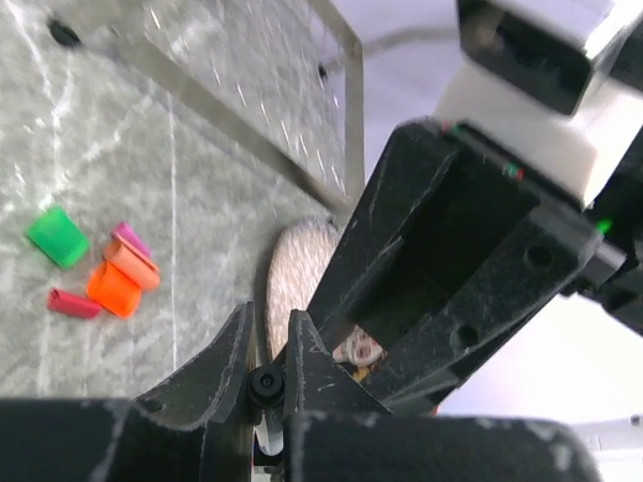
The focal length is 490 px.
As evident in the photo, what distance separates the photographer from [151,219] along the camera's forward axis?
368 millimetres

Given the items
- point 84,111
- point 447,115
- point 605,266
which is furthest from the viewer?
point 84,111

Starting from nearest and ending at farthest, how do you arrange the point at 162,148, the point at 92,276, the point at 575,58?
the point at 575,58
the point at 92,276
the point at 162,148

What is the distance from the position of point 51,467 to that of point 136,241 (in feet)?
1.06

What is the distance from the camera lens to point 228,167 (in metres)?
0.48

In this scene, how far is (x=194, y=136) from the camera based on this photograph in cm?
44.2

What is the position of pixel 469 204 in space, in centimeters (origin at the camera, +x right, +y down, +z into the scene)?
(4.9, -1.2, 16.4)

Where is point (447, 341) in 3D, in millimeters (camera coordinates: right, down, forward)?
(39, 32, 153)

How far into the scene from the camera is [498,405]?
2.530 ft

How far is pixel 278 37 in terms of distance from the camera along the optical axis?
2.131 ft

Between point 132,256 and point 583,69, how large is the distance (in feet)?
0.91

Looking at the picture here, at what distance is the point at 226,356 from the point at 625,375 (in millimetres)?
753

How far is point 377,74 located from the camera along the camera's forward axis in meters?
0.77

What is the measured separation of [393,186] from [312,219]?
1.379 feet

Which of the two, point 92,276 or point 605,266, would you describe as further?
point 92,276

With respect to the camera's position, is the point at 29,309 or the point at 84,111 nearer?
the point at 29,309

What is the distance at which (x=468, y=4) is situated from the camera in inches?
5.24

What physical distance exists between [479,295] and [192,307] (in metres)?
0.28

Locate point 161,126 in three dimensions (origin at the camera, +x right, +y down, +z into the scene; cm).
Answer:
(-13.5, -9.6, 40.4)

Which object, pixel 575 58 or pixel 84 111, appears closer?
pixel 575 58

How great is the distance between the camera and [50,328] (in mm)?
275

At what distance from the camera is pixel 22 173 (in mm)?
282

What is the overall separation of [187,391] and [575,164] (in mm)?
132
